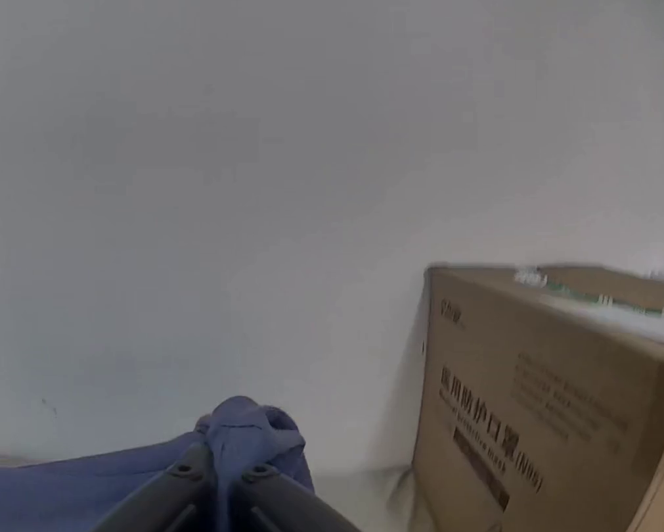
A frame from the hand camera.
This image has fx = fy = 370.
What distance separates the point at x=119, y=430 from the camera, in millimetres? Reply in plain English.
Looks like 740 millimeters.
how far is it the point at x=393, y=484 to the point at x=411, y=459
Answer in millimetres. Reply in plain English.
107 millimeters or so.
please estimate depth for the point at x=55, y=104
Answer in millimetres. Reply in plain English.
Roughly 639 millimeters from the viewpoint.
